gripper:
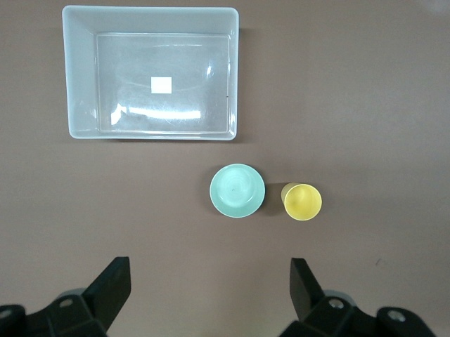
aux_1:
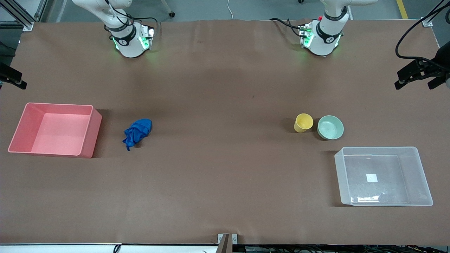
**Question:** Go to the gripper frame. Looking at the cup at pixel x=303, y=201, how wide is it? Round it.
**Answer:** approx. 0.08 metres

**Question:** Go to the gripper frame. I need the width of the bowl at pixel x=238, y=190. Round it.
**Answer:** approx. 0.12 metres

